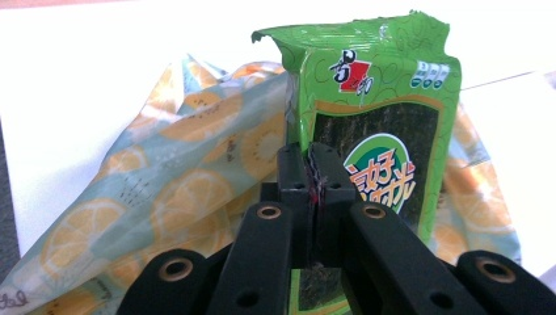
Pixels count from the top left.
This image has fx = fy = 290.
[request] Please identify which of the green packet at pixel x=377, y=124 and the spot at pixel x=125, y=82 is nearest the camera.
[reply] The green packet at pixel x=377, y=124 sits closer.
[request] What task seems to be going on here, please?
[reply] The gripper seems to be reaching for or grasping a packet.
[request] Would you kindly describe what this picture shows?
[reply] A black two-fingered gripper is in front of a shiny green packet with a dark panel and colourful lettering, with a crinkled orange-slice-patterned material behind it on a white surface.
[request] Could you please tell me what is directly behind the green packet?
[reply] A crinkled sheet or bag printed with orange slices is behind the green packet.
